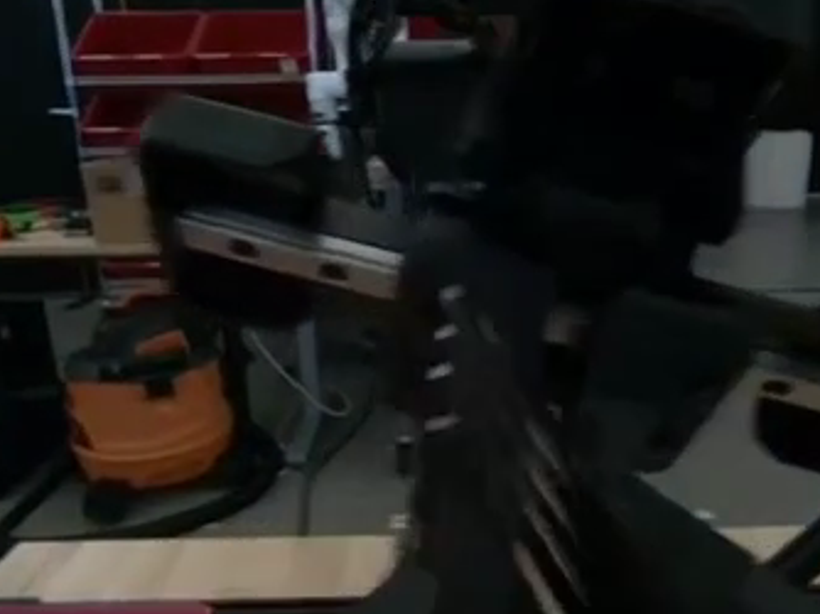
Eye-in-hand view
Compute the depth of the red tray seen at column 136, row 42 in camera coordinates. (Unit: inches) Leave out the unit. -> 140.6
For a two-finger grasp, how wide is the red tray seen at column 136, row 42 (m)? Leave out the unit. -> 0.286
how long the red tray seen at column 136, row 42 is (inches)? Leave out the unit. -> 21.4
